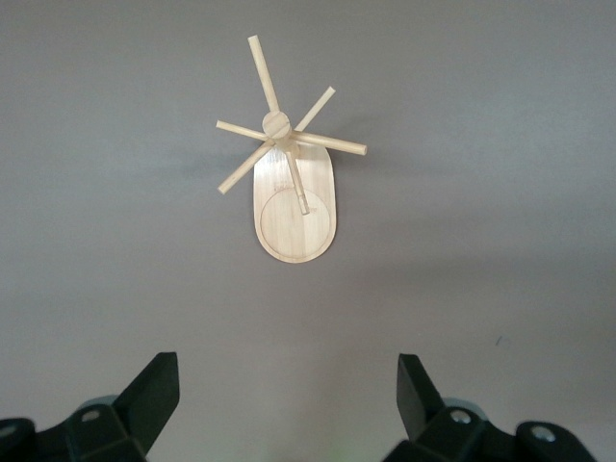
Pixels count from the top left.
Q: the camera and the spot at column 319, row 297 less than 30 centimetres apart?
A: Nope
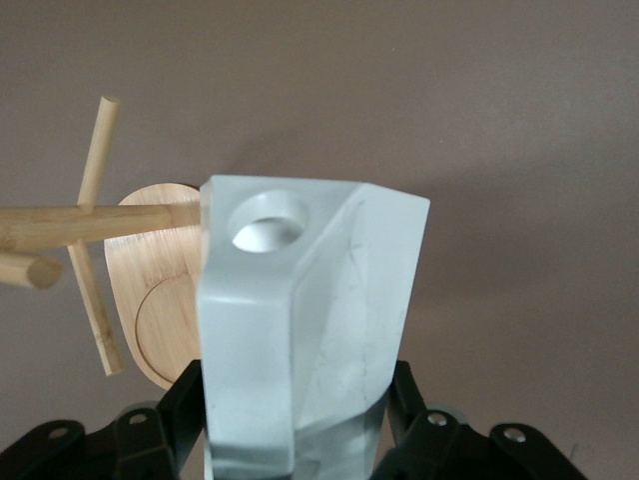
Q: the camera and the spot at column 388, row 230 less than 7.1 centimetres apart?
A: Nope
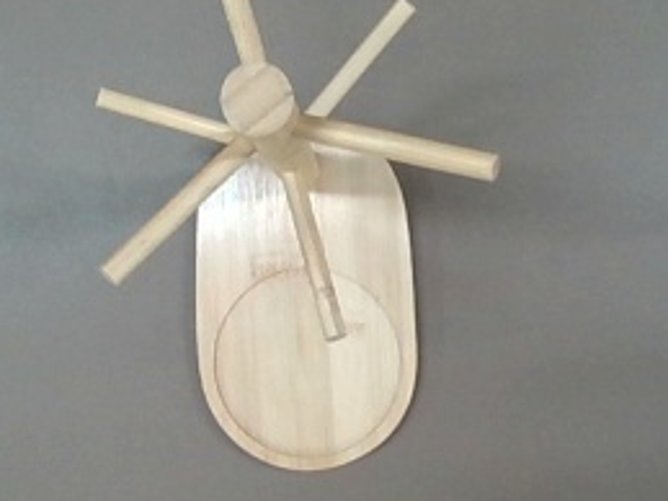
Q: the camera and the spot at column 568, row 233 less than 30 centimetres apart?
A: Nope
